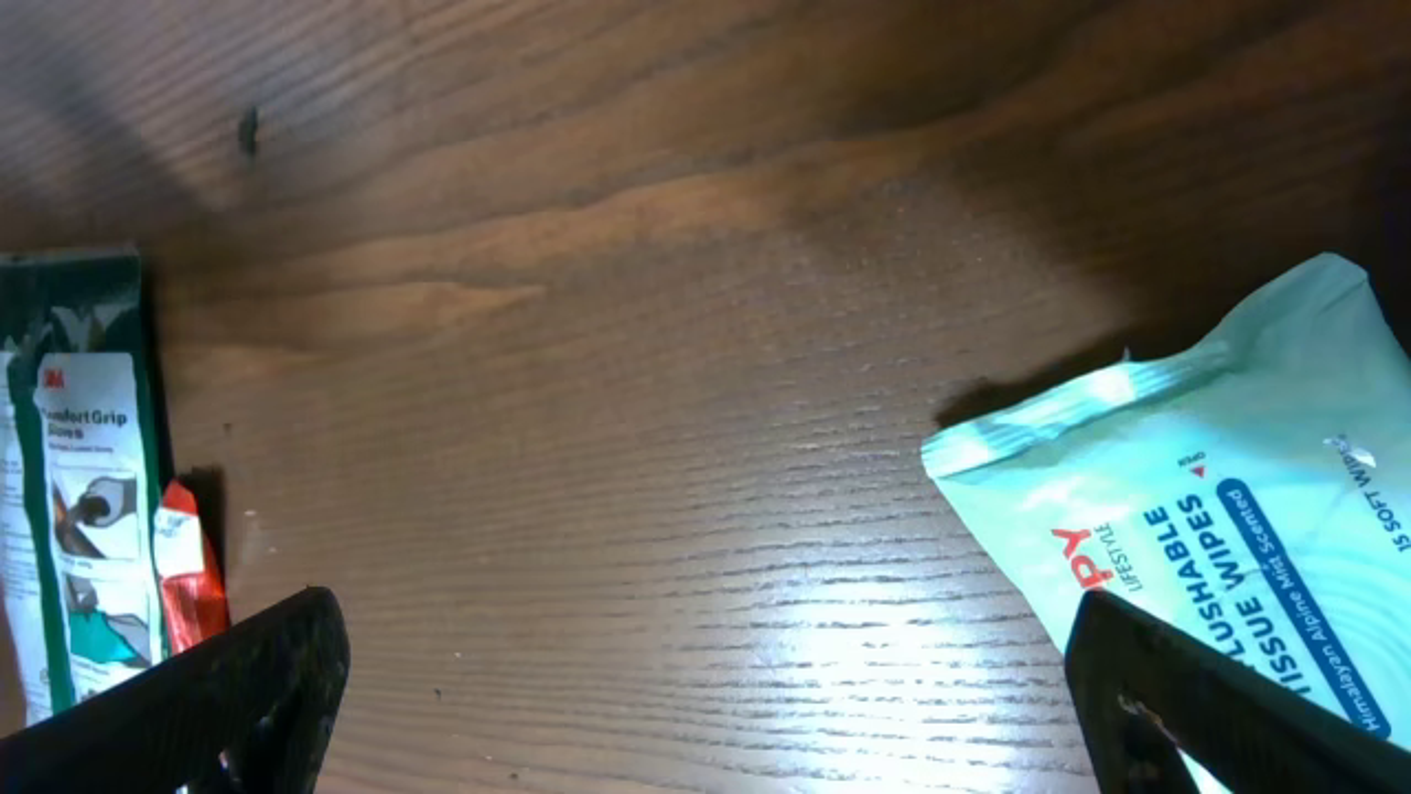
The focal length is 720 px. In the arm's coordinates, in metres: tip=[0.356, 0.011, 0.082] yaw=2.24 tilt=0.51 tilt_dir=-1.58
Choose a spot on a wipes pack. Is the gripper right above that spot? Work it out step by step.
Wipes pack: at (1187, 484)
Where the gripper would land: (851, 492)
Gap right in the image ≈ 0.068 m
Gap up in the image ≈ 0.014 m
Image right, in the arm's axes = (cos(yaw), sin(yaw)) = (cos(2.24), sin(2.24)) = (-0.620, 0.784)
Image up, in the arm's axes = (-sin(yaw), cos(yaw)) = (-0.784, -0.620)
Move = gap right × image right + gap up × image up = 0.068 × (-0.620, 0.784) + 0.014 × (-0.784, -0.620) = (-0.053, 0.045) m
Target = tip + move = (0.356, 0.011) + (-0.053, 0.045) = (0.303, 0.056) m
Distance to move = √((-0.053)² + 0.045²) = 0.070 m
Lined up (within 0.02 m)? 0.070 ≥ 0.02, so no
